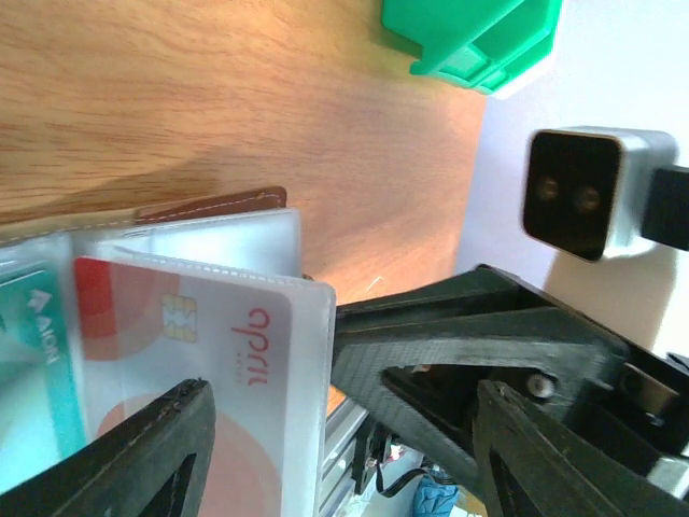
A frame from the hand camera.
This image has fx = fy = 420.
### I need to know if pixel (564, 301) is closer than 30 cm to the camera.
Yes.

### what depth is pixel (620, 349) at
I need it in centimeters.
~12.5 cm.

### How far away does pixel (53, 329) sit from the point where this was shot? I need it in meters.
~0.092 m.

